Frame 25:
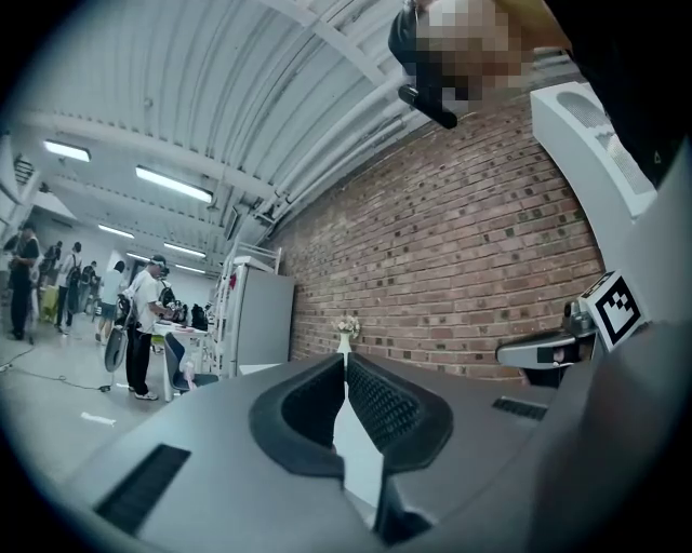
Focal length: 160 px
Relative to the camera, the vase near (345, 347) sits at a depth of 99 centimeters.
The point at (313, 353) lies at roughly 135 centimeters from the camera.
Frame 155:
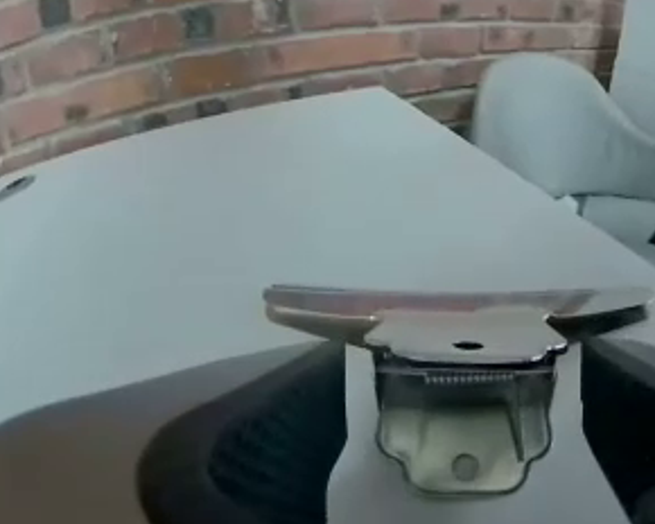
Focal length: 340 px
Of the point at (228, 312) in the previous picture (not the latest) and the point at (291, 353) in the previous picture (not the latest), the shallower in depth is the point at (228, 312) in the previous picture (not the latest).
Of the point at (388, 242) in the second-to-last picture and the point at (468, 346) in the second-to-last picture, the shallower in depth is the point at (468, 346) in the second-to-last picture.
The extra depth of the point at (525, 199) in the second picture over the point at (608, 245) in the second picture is 5 centimeters.
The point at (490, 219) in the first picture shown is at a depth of 63 centimeters.
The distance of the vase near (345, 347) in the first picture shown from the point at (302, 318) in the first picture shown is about 74 centimeters.
